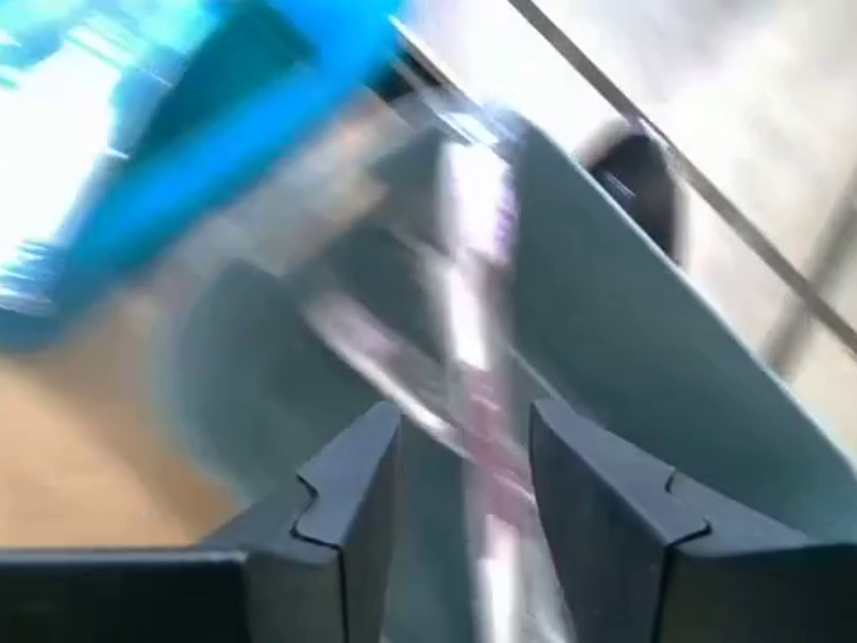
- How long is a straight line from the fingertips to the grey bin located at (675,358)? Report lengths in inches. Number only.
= 4.8
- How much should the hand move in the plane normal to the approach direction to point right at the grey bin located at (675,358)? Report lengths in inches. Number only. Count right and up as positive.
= [3.1, -1.1]
